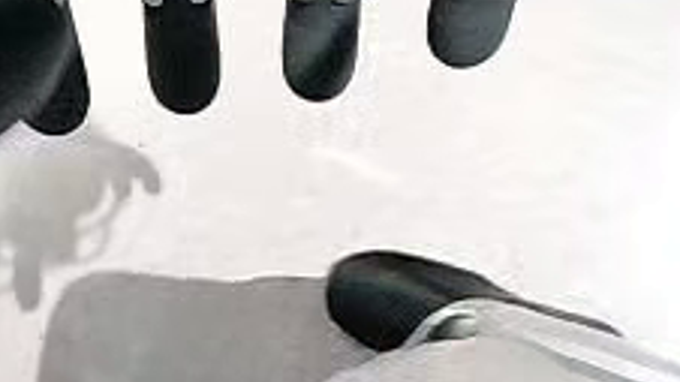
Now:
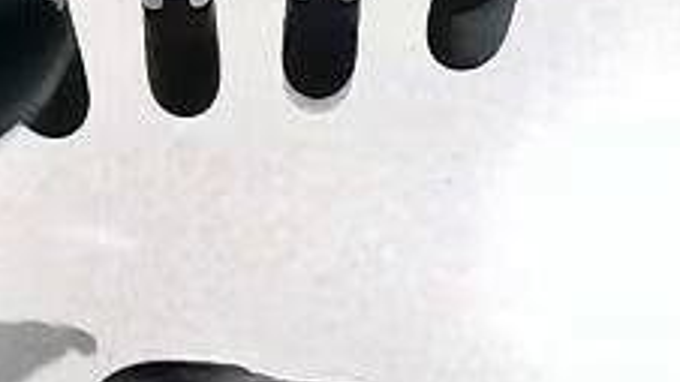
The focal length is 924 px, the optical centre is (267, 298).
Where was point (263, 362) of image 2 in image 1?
[501, 261]
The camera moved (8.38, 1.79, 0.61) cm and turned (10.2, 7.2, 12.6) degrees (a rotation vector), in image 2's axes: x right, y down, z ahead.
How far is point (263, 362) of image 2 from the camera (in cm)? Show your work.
In image 1: (501, 261)
Lens distortion: small
Without the rotation = (501, 261) rotated by (-10.2, -7.2, -12.6) degrees = (387, 387)
Shift in x = 387 - 263 = 124 px
Pixels from centre = 387 - 267 = 120 px
Depth = (focal length × move right - pixels from centre × move ahead) / shift = (924 × 8.38 - 120 × 0.61) / 124 = (7743.12 - 73.2) / 124 = 7669.92 / 124 = 61.9 cm
